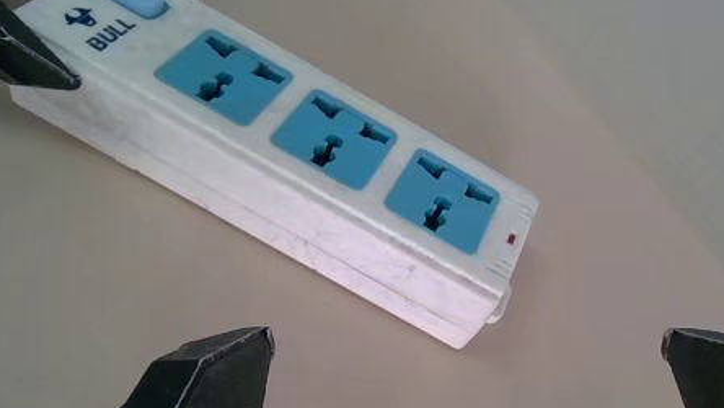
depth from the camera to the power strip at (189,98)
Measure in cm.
Roughly 20.7 cm.
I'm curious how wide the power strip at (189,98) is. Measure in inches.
Roughly 2.5 in.
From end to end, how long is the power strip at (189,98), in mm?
Roughly 177 mm.
